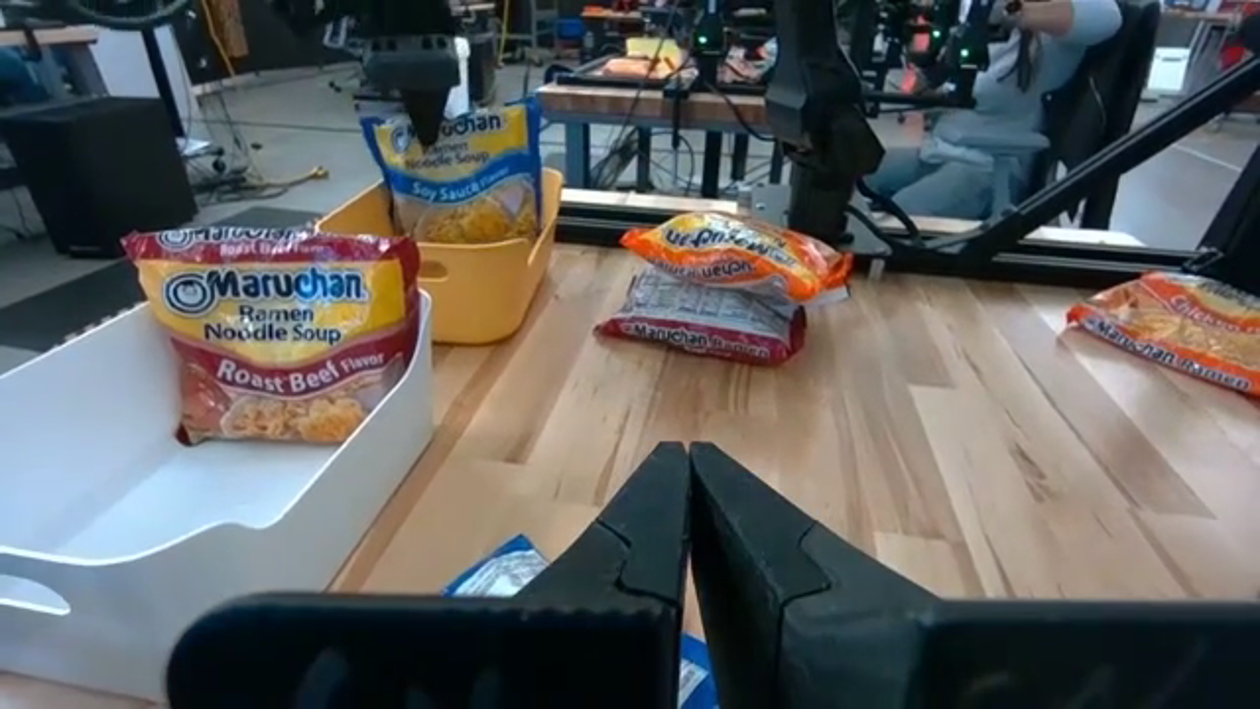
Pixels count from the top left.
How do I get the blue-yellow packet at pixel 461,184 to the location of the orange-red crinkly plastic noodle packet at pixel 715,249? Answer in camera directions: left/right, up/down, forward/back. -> right 18.3 cm, down 6.1 cm, back 6.5 cm
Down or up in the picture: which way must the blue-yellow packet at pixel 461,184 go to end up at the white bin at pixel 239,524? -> down
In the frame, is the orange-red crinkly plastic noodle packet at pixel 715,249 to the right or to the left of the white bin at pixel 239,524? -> right
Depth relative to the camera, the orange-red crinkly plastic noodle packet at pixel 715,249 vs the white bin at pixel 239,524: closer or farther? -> farther
